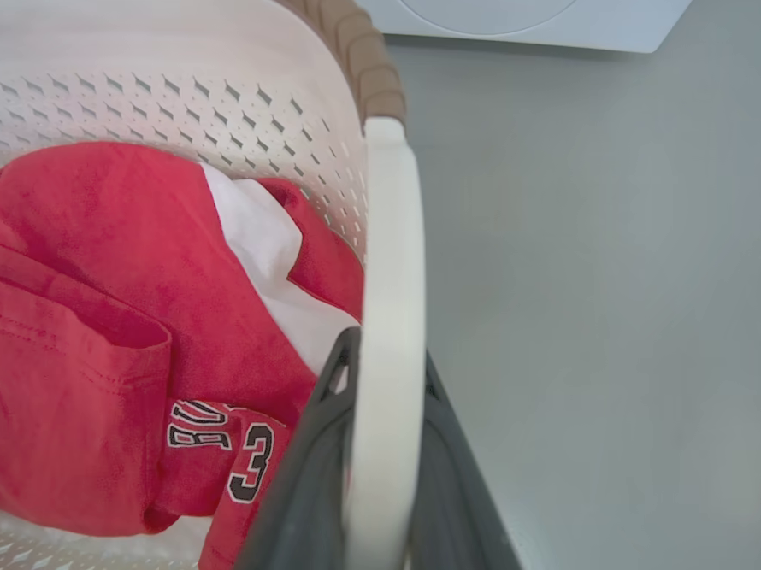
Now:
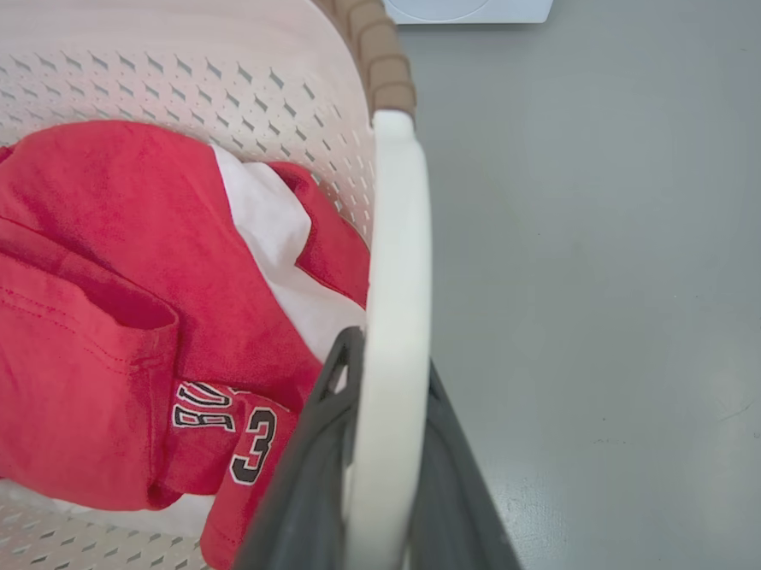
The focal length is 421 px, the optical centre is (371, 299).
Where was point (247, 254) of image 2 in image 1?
moved
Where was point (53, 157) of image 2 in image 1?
moved
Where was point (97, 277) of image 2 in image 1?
moved
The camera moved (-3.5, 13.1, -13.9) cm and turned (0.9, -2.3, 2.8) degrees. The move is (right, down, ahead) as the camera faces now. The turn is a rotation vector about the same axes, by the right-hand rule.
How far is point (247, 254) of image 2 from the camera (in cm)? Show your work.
Same point in image 1: it moved, so can't triangulate
Depth ≈ 15.5 cm
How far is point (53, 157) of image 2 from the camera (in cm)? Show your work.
Same point in image 1: it moved, so can't triangulate
Depth ≈ 16.2 cm
